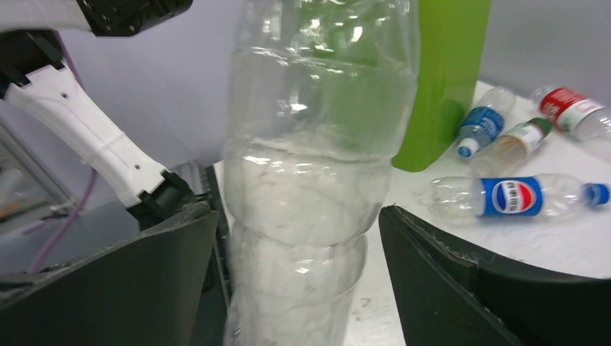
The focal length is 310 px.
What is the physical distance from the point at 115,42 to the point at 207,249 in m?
0.616

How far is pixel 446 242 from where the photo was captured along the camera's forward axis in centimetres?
9.5

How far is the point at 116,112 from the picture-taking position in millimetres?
656

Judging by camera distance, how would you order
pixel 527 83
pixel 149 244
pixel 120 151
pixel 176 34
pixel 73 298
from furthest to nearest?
pixel 527 83 → pixel 176 34 → pixel 120 151 → pixel 149 244 → pixel 73 298

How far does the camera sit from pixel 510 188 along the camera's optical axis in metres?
0.436

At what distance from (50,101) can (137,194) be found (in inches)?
5.95

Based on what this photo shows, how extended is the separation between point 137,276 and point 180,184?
0.426 meters

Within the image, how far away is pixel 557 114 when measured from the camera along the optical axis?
1.861ft

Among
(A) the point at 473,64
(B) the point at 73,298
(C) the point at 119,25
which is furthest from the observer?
(A) the point at 473,64

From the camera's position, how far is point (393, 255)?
130 mm

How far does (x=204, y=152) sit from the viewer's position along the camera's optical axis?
0.780m

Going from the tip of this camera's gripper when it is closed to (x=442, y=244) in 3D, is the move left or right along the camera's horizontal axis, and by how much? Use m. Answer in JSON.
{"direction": "right", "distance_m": 0.045}

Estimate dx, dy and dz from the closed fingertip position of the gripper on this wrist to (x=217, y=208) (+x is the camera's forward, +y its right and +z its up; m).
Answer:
(0.481, -0.170, -0.054)

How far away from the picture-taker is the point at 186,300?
0.374 ft

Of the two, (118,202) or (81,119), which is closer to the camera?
(81,119)

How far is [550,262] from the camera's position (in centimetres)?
39.7

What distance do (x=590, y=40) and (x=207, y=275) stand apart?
0.772 meters

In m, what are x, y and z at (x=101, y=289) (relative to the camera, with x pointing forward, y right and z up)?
(0.066, -0.043, -0.025)

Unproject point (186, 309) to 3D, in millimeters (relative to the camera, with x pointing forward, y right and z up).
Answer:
(114, -43, -50)

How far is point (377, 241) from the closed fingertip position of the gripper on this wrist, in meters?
0.362

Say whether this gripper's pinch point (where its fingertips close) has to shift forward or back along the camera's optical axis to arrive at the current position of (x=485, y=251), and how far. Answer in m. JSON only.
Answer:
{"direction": "back", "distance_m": 0.061}

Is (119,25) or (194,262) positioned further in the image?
(119,25)

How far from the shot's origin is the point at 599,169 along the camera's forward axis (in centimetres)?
49.7

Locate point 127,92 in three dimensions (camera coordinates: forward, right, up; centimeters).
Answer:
(64.2, -36.5, 16.6)

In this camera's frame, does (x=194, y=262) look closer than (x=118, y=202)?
Yes

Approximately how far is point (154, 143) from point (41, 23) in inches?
17.59

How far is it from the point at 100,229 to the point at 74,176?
0.144m
